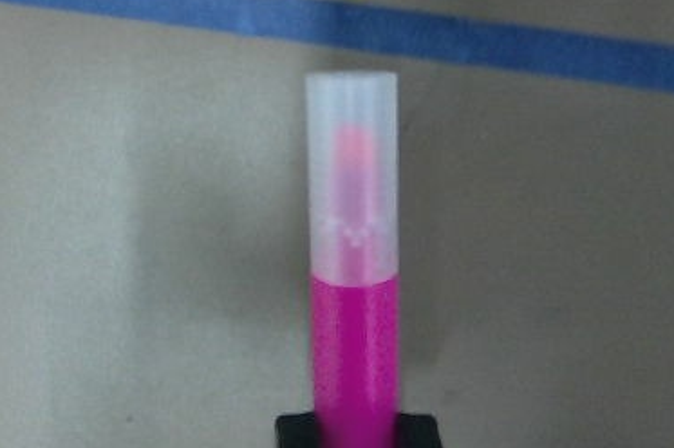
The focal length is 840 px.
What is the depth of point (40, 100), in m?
0.20
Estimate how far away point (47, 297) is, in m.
0.20
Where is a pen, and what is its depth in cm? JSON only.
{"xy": [351, 105], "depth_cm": 15.2}
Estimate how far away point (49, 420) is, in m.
0.21
